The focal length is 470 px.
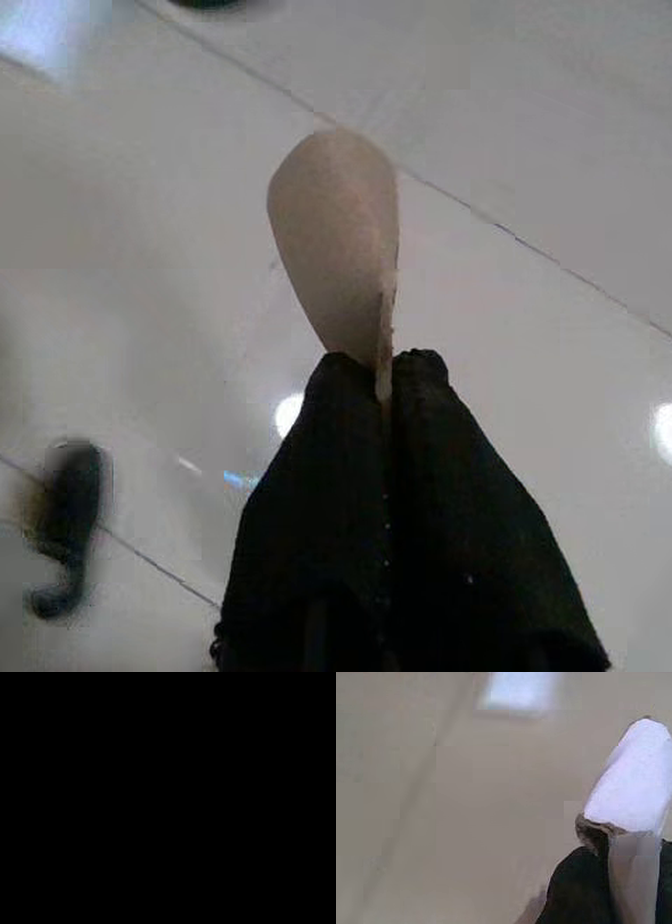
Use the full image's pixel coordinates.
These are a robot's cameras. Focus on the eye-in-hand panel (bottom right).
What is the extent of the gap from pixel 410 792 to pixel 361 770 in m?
0.098

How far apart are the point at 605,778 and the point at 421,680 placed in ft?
2.567

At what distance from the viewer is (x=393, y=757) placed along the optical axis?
0.806 metres

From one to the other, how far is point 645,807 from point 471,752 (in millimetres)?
699

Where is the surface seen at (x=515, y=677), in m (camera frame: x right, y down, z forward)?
(0.021, -0.197, 0.791)

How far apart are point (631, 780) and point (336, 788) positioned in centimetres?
78.7

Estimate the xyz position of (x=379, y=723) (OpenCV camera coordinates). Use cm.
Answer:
(-20.1, -12.0, 83.1)

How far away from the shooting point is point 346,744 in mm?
835

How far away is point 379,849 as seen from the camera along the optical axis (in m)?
0.750

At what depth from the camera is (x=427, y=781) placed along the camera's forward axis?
772mm

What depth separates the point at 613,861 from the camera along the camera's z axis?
7.7 cm

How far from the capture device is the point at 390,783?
79.1 cm

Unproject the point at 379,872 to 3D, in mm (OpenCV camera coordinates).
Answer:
(-183, 113, 731)

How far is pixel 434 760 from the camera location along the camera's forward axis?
2.562ft

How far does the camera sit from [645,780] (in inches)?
3.28

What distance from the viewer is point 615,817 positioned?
0.078 meters
